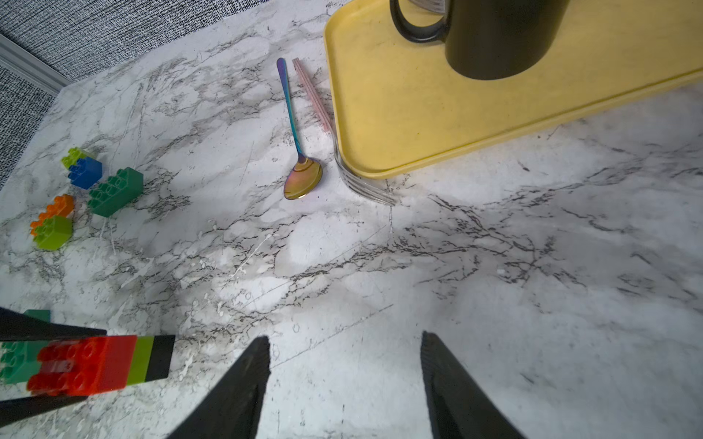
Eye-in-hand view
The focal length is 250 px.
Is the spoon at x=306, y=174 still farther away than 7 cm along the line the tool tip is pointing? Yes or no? yes
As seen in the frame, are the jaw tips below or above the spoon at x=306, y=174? In the frame, the jaw tips are below the spoon at x=306, y=174.
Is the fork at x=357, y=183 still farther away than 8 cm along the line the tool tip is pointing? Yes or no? yes
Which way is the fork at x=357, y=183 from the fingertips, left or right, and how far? About 11 mm right.
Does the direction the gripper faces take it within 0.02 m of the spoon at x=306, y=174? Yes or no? no
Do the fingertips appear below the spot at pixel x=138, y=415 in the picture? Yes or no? No.
